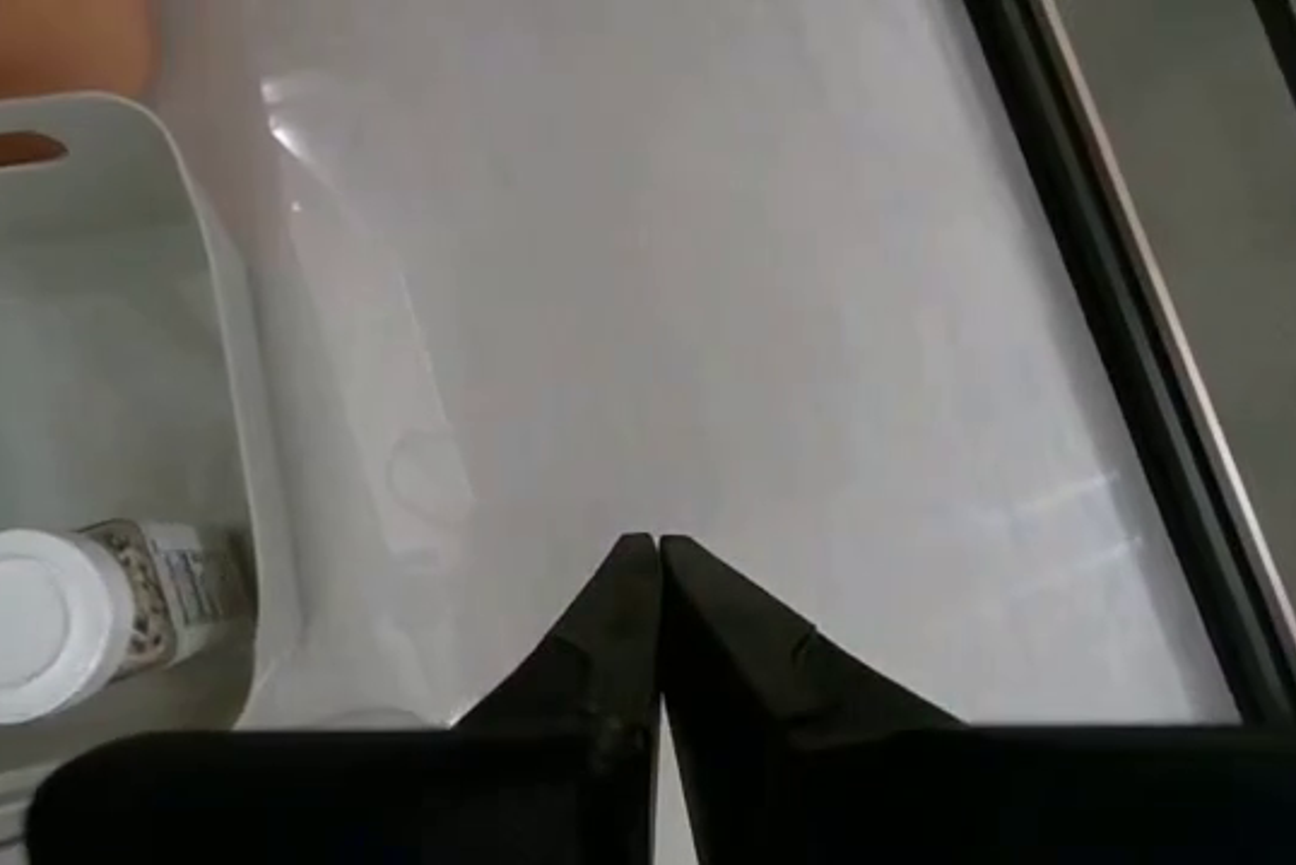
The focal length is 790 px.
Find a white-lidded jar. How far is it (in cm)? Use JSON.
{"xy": [54, 610], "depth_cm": 18.0}
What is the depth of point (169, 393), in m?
0.295
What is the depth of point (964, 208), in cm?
34.7
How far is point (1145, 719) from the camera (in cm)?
32.7
